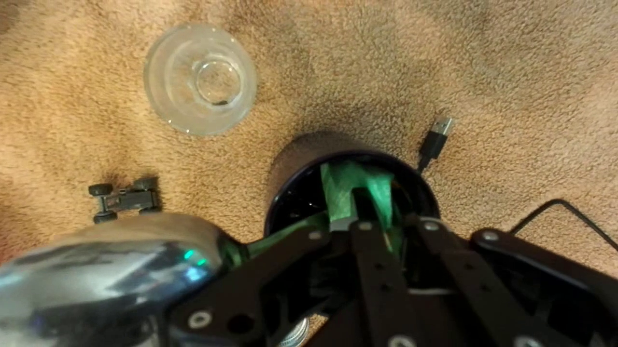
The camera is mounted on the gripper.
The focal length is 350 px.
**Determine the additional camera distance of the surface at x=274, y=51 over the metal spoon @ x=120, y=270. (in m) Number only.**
0.133

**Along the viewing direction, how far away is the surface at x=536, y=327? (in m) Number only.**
0.073

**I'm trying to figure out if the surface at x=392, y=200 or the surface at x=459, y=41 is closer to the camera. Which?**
surface at x=392, y=200

